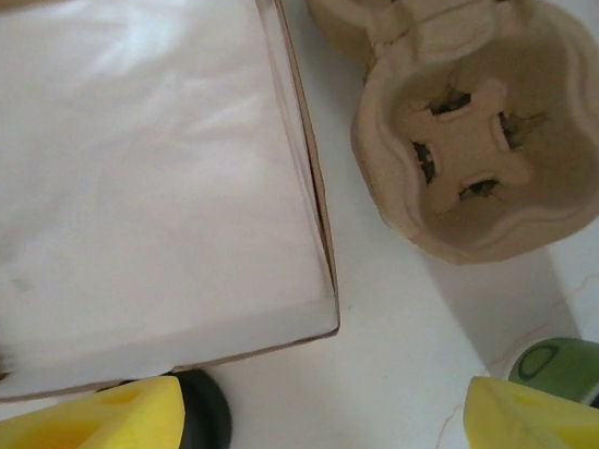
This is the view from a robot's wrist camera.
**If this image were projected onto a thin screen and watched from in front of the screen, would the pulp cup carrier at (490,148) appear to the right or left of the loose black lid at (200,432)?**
right

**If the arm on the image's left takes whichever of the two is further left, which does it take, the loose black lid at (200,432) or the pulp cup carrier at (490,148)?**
the loose black lid

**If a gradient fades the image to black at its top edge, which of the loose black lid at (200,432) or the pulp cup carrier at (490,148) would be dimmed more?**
the pulp cup carrier

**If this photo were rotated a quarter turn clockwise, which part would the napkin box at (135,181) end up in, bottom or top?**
top

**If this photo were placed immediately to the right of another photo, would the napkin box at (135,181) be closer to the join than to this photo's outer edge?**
yes

